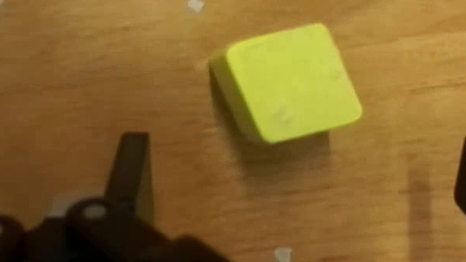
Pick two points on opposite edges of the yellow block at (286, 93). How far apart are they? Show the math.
Real size ≈ 3.6 cm
Endpoints: (268, 33), (301, 138)
Apparent size = √((301 − 268)² + (138 − 33)²) = 110 px
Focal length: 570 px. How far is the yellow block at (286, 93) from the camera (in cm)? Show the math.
Distance = focal length × real size / apparent size = 570 × 3.6 / 110 = 18.7 cm
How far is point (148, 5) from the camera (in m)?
0.21
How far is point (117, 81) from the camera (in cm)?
20.6
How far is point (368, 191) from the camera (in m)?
0.22
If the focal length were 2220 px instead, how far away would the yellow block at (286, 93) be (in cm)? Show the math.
Distance = focal length × real size / apparent size = 2220 × 3.6 / 110 = 72.7 cm
